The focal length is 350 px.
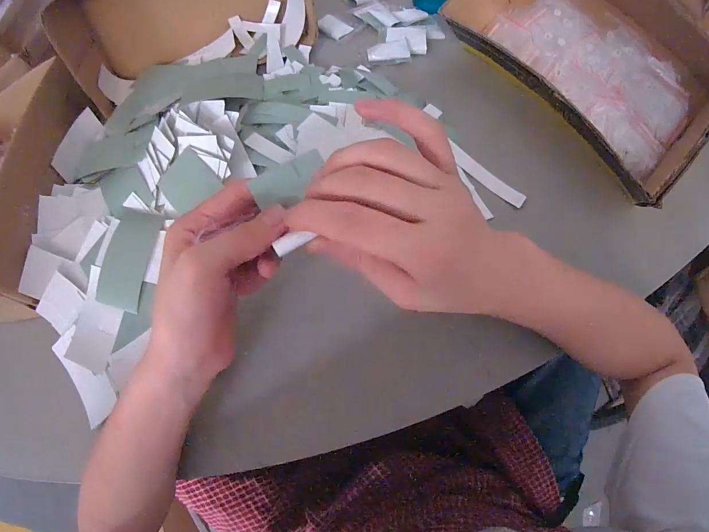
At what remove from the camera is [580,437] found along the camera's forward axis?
0.39 metres

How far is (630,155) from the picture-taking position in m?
0.29

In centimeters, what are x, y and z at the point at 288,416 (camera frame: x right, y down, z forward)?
(-5.2, 12.0, 25.7)

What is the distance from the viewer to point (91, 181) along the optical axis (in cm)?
31.6

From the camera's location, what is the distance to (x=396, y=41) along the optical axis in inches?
14.79

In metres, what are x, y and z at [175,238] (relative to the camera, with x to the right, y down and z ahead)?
(-0.109, -0.016, 0.193)

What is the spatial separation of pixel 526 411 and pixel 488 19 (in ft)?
1.73

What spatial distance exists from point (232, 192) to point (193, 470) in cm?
24.1

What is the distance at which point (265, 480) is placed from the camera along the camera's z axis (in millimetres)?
391

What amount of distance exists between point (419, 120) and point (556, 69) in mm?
291

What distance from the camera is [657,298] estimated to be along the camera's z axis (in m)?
0.28

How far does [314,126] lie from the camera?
1.065 feet

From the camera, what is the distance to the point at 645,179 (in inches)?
11.18

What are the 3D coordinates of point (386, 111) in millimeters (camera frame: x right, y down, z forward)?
(18, -83, 176)

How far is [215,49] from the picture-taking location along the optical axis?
15.13 inches
